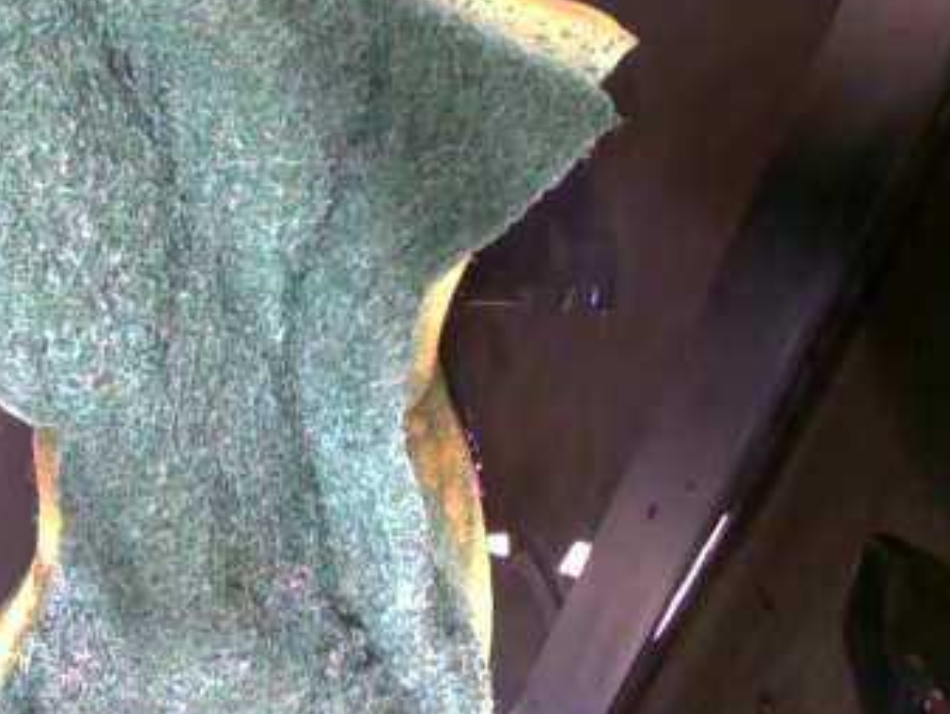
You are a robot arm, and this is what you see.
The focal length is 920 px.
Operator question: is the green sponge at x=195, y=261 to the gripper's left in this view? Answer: Yes
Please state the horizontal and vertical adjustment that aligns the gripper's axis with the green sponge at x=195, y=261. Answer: 1.8 centimeters left and 3.4 centimeters up
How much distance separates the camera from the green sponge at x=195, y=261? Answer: Around 8.6 centimeters
